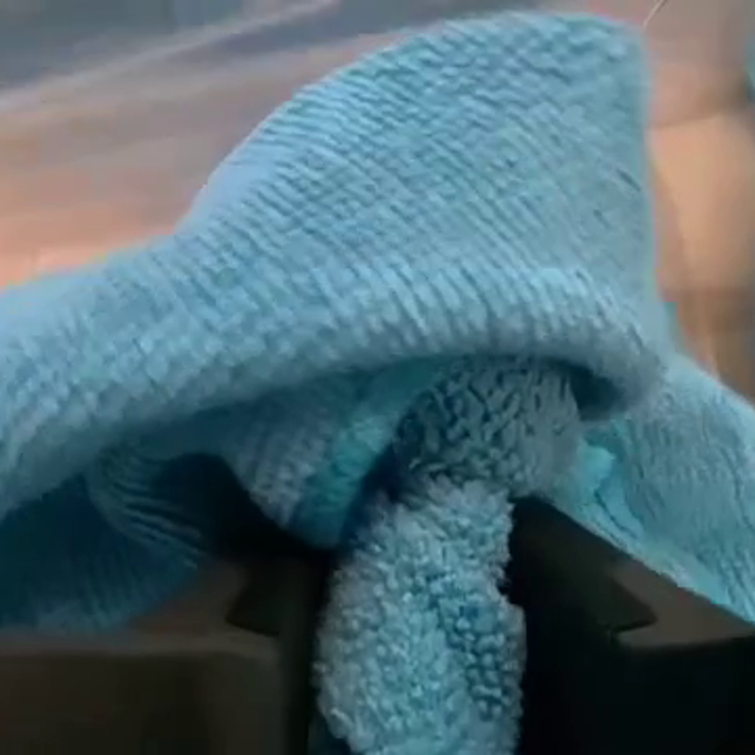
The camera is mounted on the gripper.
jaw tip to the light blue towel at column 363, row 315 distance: 4 cm
